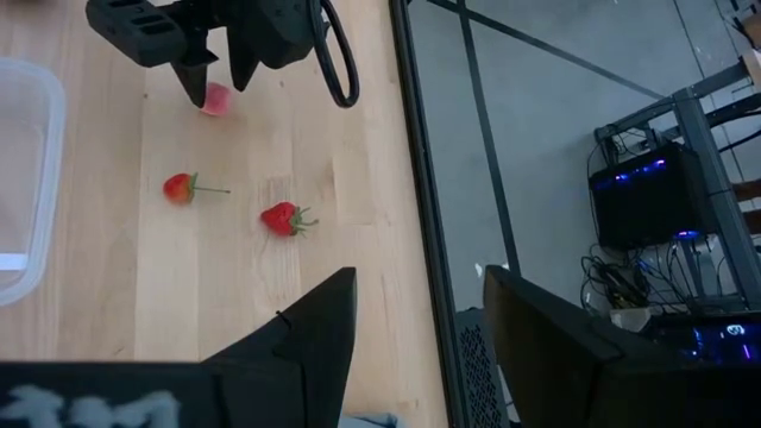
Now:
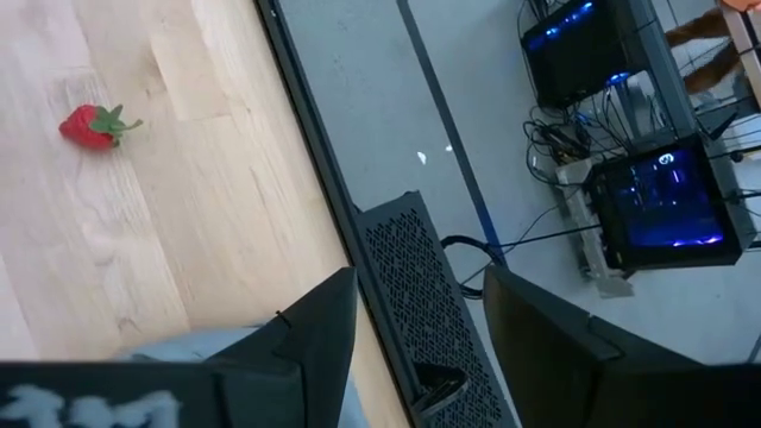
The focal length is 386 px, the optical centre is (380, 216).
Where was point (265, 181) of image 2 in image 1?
[390, 286]
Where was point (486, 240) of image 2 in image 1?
hidden
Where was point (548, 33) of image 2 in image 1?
[617, 178]
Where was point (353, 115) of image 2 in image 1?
hidden
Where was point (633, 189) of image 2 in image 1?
[694, 353]
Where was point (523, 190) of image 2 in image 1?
hidden
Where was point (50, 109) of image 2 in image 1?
[257, 199]
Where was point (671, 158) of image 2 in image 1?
[741, 330]
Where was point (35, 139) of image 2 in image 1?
[242, 220]
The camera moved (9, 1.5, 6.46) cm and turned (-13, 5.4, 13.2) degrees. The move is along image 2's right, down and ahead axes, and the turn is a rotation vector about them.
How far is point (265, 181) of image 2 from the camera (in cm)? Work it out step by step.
In image 1: (390, 286)
Lens distortion: small
Corrected for the turn = (390, 286) rotated by (13, -5.4, -13.2) degrees = (359, 198)
Parallax in x = 359 - 265 = 94 px
Pixels from centre = 359 - 380 = -21 px
Depth = (focal length · move right - pixels from centre · move ahead) / parallax = (386 · 9 - (-21) · 6.46) / 94 = (3474 - (-135.66)) / 94 = 3609.66 / 94 = 38.4 cm
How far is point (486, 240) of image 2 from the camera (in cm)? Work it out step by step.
In image 1: hidden, so can't triangulate
Depth by eye ≈ 178.6 cm
